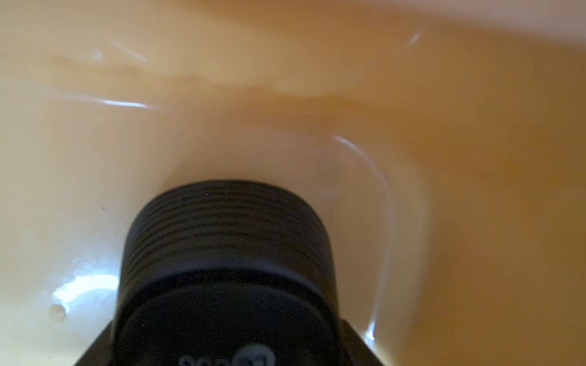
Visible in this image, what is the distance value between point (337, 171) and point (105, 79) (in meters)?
0.071

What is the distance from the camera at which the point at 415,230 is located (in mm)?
109

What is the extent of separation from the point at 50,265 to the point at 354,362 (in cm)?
9.1

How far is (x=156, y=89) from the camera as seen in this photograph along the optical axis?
0.075m

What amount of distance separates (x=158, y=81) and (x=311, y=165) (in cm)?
4.8

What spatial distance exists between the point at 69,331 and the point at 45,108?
69 mm

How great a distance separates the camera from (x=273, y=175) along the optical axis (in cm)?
8.8

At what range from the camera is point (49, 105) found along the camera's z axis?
0.070 m

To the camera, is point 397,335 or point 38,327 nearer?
point 38,327

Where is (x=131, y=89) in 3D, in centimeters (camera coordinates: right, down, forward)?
(-4.4, -2.4, 7.4)

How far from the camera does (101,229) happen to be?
83 millimetres

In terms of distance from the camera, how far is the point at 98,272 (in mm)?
86

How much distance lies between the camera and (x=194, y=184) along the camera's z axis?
82 millimetres

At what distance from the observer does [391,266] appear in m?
0.110

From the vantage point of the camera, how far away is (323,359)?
0.072m

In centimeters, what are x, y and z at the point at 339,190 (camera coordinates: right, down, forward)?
(1.3, 0.2, 9.5)

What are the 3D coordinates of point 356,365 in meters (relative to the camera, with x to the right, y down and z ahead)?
(0.014, 0.040, 0.076)

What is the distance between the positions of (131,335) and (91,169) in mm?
45

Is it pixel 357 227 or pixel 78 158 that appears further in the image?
pixel 357 227

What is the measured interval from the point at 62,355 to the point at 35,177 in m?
0.059
